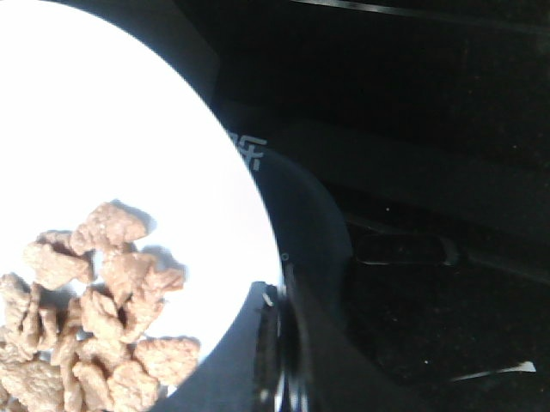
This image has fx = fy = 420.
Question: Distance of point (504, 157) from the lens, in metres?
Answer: 0.169 metres

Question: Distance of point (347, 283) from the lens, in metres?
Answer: 0.164 metres

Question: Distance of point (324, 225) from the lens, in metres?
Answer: 0.169 metres

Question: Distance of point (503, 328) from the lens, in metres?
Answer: 0.161 metres

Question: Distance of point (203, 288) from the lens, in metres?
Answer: 0.131 metres

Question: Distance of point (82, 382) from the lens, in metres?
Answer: 0.139 metres

